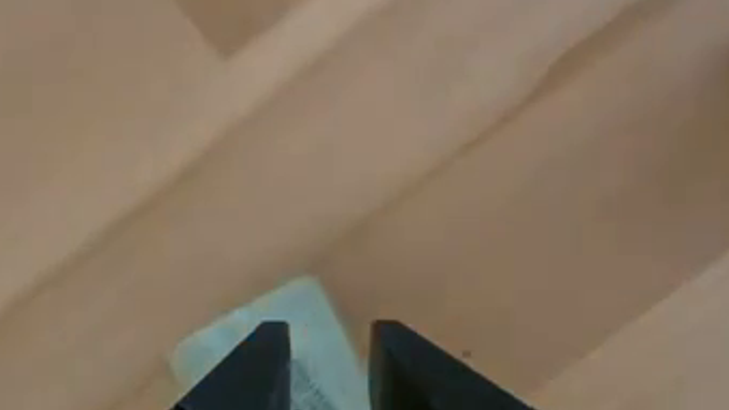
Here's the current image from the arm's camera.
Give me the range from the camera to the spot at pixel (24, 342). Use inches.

5.4 inches

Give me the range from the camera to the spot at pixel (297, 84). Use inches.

5.9 inches

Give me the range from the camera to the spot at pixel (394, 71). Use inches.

6.0 inches

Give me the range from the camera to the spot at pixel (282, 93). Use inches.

5.9 inches

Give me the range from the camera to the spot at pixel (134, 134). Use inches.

5.7 inches

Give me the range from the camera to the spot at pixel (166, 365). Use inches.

5.5 inches

